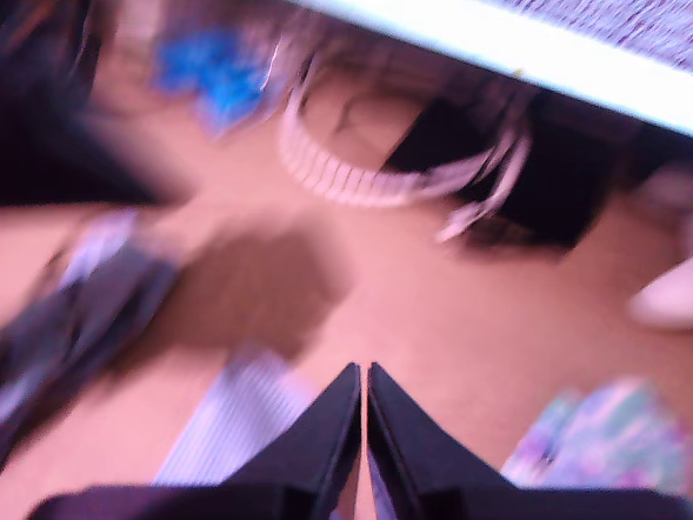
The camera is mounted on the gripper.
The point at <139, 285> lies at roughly 39 cm from the camera.
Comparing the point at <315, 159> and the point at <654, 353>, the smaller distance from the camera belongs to the point at <654, 353>.
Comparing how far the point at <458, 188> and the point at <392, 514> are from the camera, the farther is the point at <458, 188>.
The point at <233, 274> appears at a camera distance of 41 cm.
